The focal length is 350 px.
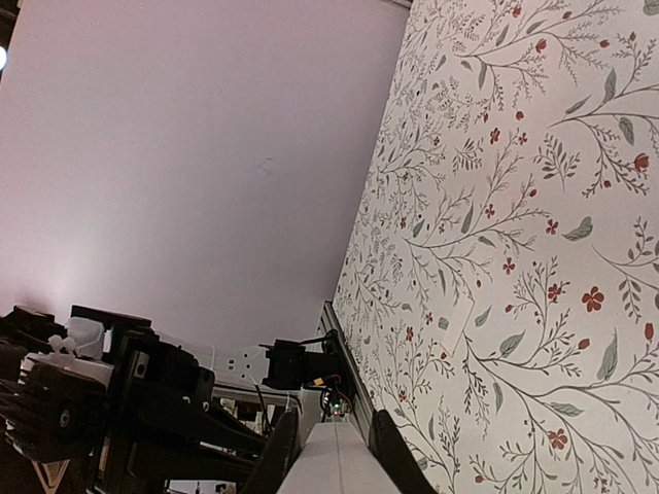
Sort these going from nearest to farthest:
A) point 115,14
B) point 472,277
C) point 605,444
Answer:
point 605,444 → point 472,277 → point 115,14

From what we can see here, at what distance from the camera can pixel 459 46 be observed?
0.405 m

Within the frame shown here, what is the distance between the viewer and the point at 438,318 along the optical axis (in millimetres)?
363

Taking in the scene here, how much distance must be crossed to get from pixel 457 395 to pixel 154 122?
2.367ft

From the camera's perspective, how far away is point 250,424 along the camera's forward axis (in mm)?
1373

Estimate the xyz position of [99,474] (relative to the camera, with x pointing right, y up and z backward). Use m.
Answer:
(-0.118, -0.117, -0.125)

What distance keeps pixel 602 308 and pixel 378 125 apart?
25.08 inches

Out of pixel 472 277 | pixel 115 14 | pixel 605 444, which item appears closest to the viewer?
pixel 605 444

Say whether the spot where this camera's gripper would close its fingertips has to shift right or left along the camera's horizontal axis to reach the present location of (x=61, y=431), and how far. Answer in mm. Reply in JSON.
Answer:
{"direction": "left", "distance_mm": 101}

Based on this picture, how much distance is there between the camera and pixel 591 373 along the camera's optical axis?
168mm

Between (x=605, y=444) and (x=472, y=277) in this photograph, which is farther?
(x=472, y=277)

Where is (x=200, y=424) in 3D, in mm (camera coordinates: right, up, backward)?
(-63, -86, -146)

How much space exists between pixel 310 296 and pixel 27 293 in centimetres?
75.4

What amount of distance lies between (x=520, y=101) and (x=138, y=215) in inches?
28.69

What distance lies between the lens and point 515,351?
0.241 m

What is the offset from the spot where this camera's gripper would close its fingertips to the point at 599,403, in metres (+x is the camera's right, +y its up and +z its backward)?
(0.162, -0.043, -0.062)

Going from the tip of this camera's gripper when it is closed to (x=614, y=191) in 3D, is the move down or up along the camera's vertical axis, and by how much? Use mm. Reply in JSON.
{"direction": "up", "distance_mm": 88}

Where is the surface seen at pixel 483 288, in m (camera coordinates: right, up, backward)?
(0.139, -0.039, -0.298)

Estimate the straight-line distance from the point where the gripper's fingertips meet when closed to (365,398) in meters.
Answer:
0.445

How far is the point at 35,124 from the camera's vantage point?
0.579 metres

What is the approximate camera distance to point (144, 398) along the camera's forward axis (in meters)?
0.146

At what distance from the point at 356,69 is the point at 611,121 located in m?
0.606

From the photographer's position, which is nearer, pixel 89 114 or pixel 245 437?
pixel 245 437

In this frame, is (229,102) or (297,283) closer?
(229,102)

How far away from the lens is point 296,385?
0.567m

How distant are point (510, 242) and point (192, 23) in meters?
0.726

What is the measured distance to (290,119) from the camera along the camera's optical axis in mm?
697
